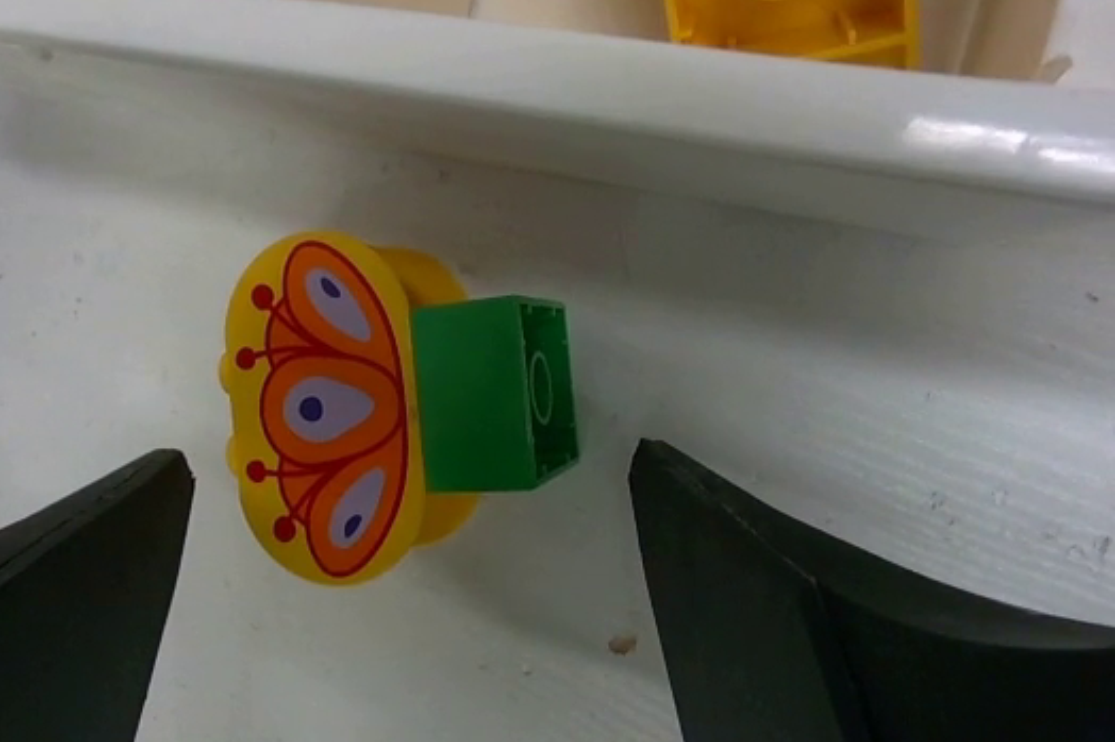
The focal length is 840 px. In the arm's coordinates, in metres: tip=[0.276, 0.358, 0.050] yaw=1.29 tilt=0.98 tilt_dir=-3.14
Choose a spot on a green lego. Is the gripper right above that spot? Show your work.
Green lego: at (492, 360)
Going straight down, the gripper lands at: (408, 465)
Error right in the image ≈ 0.019 m
Error up in the image ≈ 0.018 m
Image right, in the arm's axes = (cos(yaw), sin(yaw)) = (cos(1.29), sin(1.29)) = (0.277, 0.961)
Image up, in the arm's axes = (-sin(yaw), cos(yaw)) = (-0.961, 0.277)
Move = error right · image right + error up · image up = 0.019 · (0.277, 0.961) + 0.018 · (-0.961, 0.277) = (-0.012, 0.023) m
Goal = tip + move = (0.276, 0.358) + (-0.012, 0.023) = (0.264, 0.381) m
Length of the move = √((-0.012)² + 0.023²) = 0.026 m
Lined up (within 0.02 m)? 0.026 ≥ 0.02, so no
